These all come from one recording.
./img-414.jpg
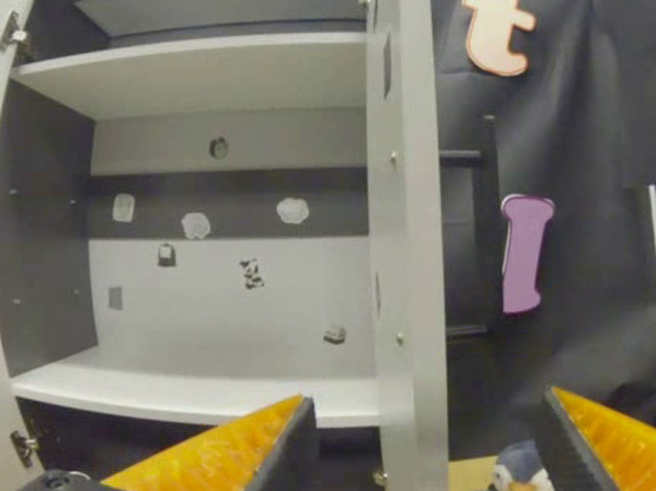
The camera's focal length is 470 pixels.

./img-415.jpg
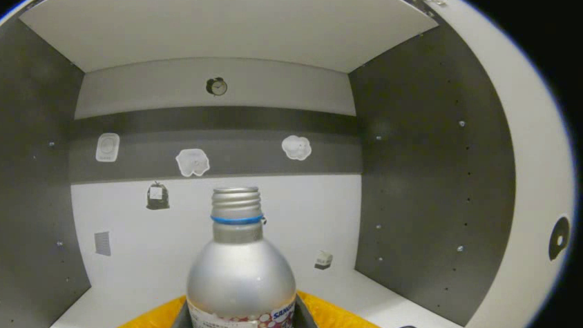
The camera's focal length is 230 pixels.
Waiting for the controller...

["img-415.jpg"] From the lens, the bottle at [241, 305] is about 0.076 meters away.
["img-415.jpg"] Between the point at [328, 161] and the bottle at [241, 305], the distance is 0.303 meters.
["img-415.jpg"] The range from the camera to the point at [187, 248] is 0.264 meters.
